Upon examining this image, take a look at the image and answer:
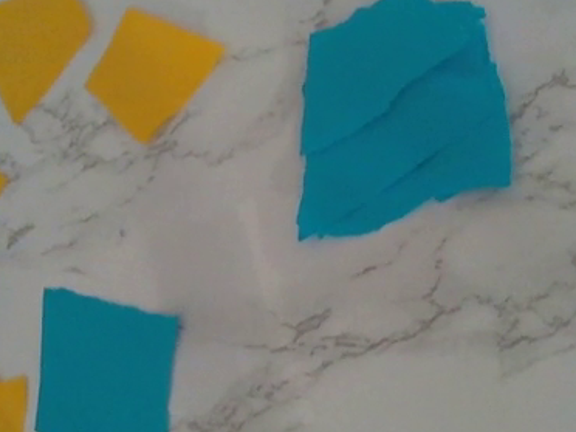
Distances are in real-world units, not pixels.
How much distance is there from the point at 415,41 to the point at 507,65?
3.3 cm

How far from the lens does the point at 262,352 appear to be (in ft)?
0.69

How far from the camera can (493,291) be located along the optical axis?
196 millimetres

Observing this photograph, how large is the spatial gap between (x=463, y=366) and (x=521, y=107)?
90 millimetres

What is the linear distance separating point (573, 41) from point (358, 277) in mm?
110

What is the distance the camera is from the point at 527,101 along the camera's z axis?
0.691 ft

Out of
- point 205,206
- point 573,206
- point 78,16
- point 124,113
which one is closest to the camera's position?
point 573,206

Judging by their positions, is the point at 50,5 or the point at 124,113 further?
the point at 50,5

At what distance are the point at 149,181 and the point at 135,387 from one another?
0.08 metres

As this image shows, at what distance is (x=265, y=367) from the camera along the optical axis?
0.685ft

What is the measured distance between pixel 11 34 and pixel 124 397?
0.18m

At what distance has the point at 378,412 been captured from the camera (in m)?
0.19

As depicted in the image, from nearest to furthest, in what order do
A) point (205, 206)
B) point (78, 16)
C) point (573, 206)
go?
point (573, 206)
point (205, 206)
point (78, 16)

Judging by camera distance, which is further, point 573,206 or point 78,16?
point 78,16

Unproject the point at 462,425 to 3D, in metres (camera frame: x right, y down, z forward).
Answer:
(0.054, 0.065, 0.187)

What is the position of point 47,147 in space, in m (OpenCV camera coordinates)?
(-0.103, -0.029, 0.262)

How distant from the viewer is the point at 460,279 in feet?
0.66

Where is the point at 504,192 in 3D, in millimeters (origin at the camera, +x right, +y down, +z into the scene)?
(72, -8, 204)

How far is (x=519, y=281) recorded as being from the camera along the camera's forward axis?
19.4 centimetres

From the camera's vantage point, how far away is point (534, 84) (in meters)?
0.21

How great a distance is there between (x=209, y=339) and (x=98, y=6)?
16.0cm

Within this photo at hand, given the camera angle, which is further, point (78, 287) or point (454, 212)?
point (78, 287)

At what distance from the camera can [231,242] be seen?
0.23m
